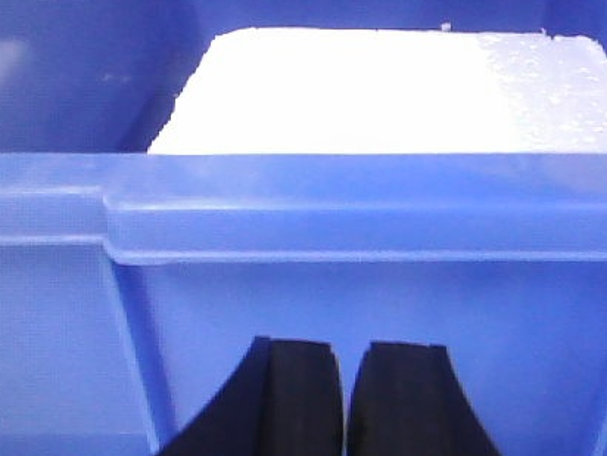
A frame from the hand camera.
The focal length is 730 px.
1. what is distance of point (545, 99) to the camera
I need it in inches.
15.7 inches
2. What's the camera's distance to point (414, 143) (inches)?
14.4 inches
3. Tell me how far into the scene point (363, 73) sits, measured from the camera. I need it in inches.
16.6 inches
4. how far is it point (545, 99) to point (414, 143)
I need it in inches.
3.5 inches
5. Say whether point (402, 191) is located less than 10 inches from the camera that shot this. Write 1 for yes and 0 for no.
1
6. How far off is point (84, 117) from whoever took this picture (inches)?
16.6 inches
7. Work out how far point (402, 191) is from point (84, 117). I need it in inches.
12.0 inches
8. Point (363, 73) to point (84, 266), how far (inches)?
11.2 inches
